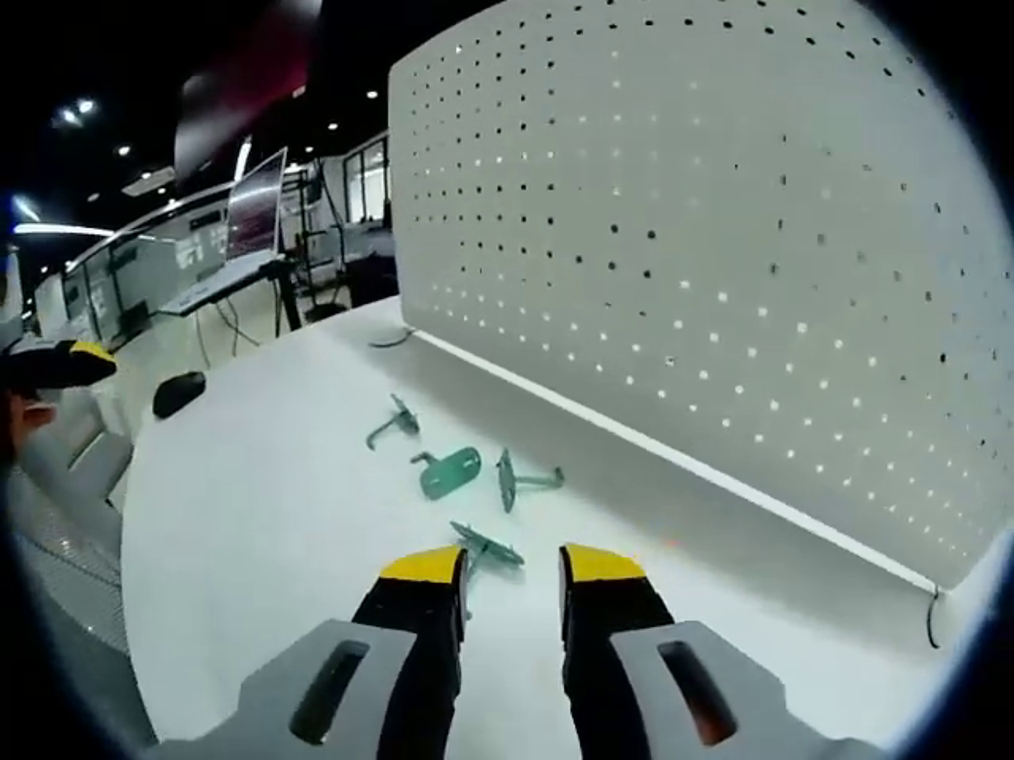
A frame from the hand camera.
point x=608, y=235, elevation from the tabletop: 5.7 in
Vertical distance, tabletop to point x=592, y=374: 1.6 in
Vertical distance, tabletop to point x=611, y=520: 0.0 in
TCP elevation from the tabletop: 2.0 in
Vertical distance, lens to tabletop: 6.6 in
